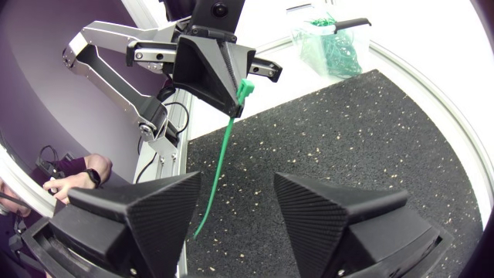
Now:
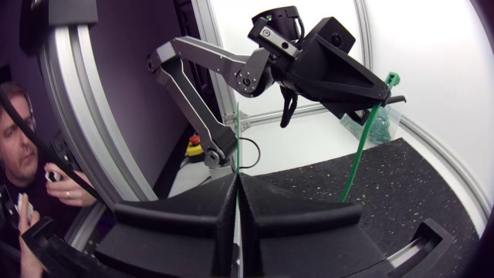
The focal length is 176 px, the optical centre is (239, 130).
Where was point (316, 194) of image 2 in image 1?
[257, 152]
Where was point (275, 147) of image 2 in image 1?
hidden
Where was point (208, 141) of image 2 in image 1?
[137, 117]
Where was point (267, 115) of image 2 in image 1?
hidden
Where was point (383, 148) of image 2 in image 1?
[350, 84]
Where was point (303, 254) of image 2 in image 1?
on the gripper
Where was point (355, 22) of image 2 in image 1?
out of view
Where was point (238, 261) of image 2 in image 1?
hidden
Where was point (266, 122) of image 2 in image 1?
hidden
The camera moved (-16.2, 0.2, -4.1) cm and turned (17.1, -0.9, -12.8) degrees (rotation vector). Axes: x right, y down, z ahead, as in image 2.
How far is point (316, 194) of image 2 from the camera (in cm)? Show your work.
Match in image 1: (257, 152)
Lens distortion: too large to triangulate
Depth: about 37.1 cm
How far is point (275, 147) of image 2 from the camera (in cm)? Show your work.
Match in image 1: hidden, so can't triangulate
Depth: about 61.0 cm
